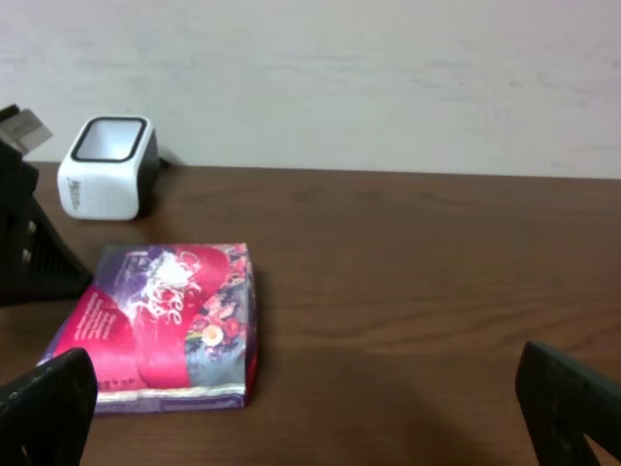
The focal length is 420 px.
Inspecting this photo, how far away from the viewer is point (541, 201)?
0.53m

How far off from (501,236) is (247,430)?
33.6cm

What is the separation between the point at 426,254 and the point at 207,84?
1.136 ft

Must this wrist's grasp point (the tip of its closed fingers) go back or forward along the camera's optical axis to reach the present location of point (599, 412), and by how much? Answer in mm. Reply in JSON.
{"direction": "back", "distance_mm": 24}

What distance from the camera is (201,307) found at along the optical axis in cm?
26.0

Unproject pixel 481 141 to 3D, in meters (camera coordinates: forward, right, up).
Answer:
(0.576, 0.233, 0.124)

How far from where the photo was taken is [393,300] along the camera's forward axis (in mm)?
360

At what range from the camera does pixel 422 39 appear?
51.0cm

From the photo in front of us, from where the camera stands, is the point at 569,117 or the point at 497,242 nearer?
the point at 497,242

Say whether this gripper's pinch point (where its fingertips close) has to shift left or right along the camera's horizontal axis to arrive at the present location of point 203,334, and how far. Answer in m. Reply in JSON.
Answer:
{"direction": "left", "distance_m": 0.059}

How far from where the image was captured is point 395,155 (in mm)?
586

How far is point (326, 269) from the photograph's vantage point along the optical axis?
396 mm

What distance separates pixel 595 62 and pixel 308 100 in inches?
14.13

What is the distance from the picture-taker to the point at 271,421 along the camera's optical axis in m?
0.26

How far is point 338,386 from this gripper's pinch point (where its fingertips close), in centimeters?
20.3

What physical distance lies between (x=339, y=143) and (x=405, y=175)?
103 millimetres

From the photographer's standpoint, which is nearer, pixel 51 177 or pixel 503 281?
pixel 503 281

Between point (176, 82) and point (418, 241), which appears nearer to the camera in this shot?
point (418, 241)

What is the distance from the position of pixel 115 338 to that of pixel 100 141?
316 mm

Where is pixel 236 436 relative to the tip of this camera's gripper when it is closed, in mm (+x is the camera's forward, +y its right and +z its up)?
(156, -42, -88)

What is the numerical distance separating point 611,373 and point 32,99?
27.20 inches

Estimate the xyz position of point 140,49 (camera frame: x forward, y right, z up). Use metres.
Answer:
(0.514, -0.212, 0.228)

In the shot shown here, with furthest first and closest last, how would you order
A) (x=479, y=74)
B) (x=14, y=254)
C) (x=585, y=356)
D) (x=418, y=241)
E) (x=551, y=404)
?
(x=479, y=74), (x=418, y=241), (x=585, y=356), (x=14, y=254), (x=551, y=404)

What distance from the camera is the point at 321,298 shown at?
0.36m

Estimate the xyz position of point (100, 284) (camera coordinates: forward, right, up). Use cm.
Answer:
(27.4, -14.0, -3.4)

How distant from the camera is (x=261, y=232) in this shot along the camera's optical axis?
1.480 ft

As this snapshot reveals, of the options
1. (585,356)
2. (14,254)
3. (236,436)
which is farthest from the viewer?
(585,356)
